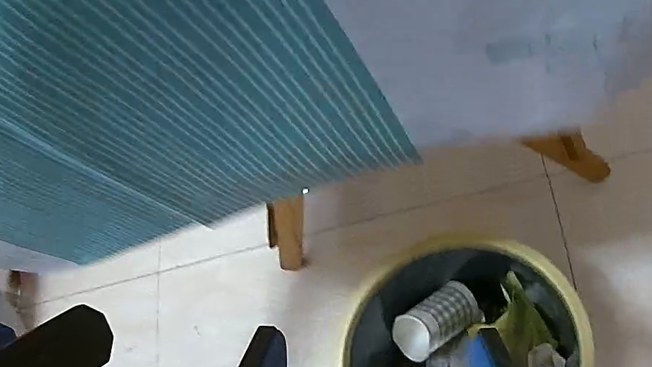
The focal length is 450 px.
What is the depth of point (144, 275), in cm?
89.9
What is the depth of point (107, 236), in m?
0.197
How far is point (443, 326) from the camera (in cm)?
47.9
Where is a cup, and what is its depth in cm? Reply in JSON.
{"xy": [435, 321], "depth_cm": 47.7}
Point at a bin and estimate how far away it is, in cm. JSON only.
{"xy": [578, 314], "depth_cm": 35.7}
